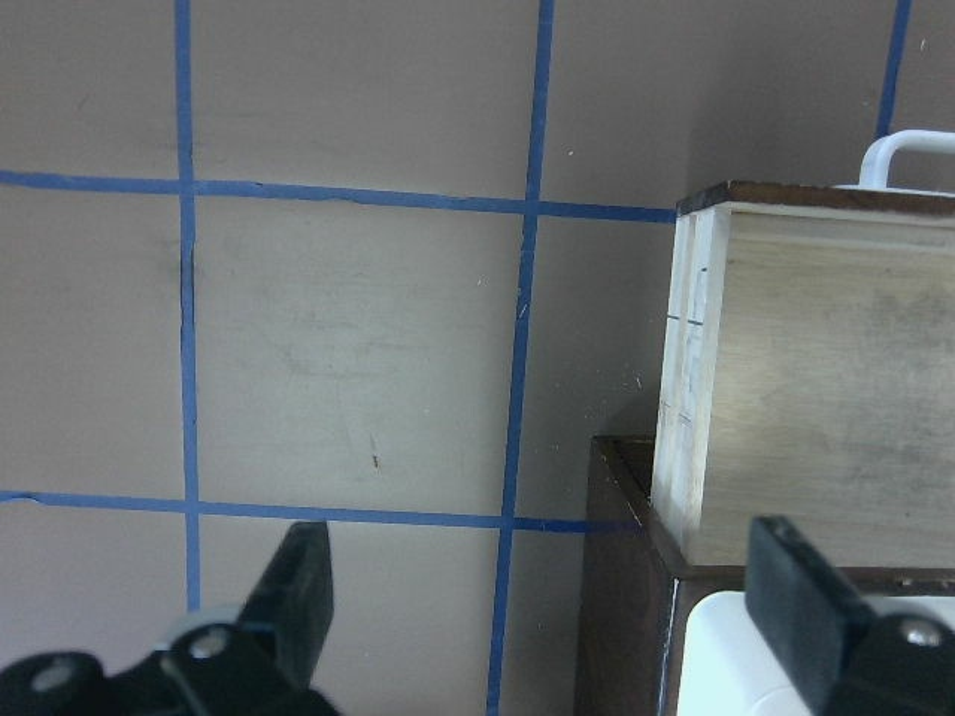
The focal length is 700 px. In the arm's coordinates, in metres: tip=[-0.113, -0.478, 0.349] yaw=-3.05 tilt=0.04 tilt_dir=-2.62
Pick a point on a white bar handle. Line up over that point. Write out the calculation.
White bar handle: pixel (919, 140)
Where the gripper would land: (498, 319)
Error right in the image ~ 0.204 m
Error up in the image ~ 0.104 m
Image right, in the arm's axes = (cos(yaw), sin(yaw)) = (cos(-3.05), sin(-3.05)) = (-0.996, -0.091)
Image up, in the arm's axes = (-sin(yaw), cos(yaw)) = (0.091, -0.996)
Move = error right * image right + error up * image up = 0.204 * (-0.996, -0.091) + 0.104 * (0.091, -0.996) = (-0.194, -0.122) m
Goal = tip + move = (-0.113, -0.478) + (-0.194, -0.122) = (-0.307, -0.600) m
Distance to move = sqrt((-0.194)**2 + (-0.122)**2) = 0.229 m
Lined up before moving (within 0.02 m)? 0.229 >= 0.02, so no
